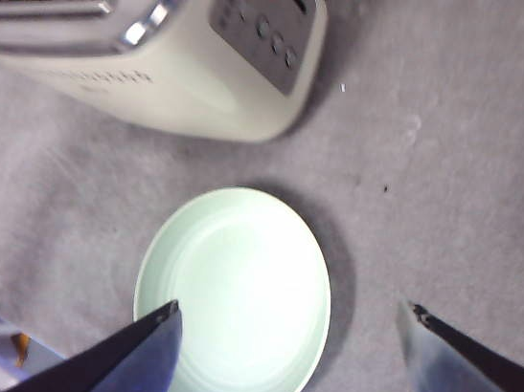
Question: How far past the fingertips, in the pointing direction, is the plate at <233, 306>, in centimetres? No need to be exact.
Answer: Around 22 cm.

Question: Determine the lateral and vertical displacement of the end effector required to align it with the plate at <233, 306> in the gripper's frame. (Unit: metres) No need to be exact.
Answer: 0.05 m left; 0.13 m down.

